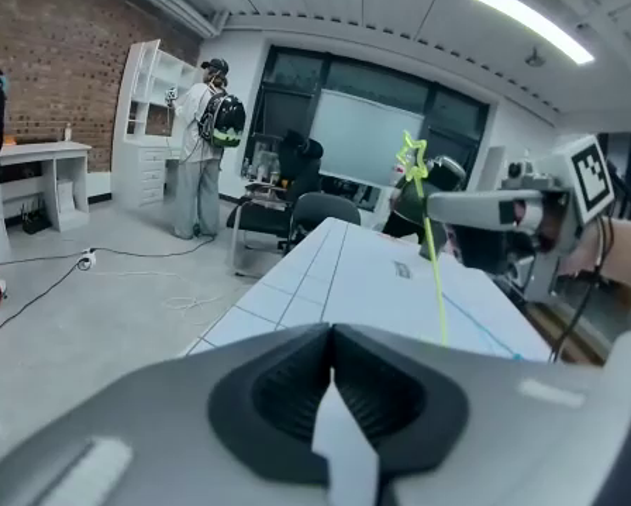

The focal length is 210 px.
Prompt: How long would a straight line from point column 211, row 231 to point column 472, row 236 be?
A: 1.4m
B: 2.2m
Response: B

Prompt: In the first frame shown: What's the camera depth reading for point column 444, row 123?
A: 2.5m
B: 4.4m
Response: A

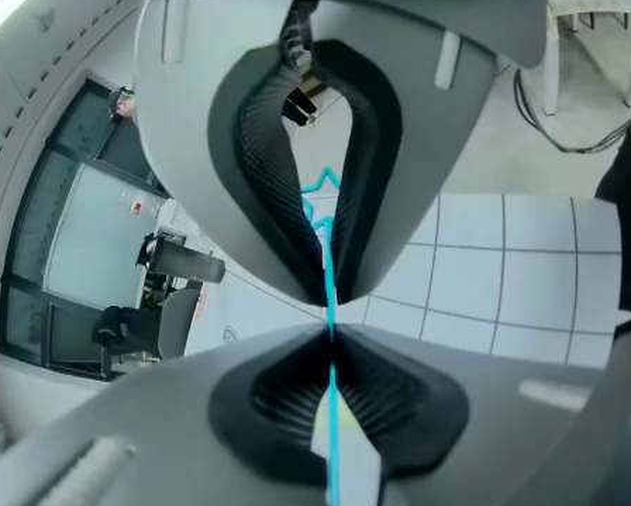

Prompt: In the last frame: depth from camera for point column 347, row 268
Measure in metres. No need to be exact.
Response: 0.1m

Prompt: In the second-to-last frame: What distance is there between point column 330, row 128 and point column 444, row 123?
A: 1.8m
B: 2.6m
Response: A

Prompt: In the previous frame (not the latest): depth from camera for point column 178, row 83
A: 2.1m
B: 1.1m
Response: A

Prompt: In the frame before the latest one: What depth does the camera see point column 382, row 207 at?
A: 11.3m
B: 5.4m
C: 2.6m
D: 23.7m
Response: C

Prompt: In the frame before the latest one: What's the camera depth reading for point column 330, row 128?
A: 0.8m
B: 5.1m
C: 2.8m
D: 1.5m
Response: C

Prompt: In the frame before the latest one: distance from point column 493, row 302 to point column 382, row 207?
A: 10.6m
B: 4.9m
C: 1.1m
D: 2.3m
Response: D

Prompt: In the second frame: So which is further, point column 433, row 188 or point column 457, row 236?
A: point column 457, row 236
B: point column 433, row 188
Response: A

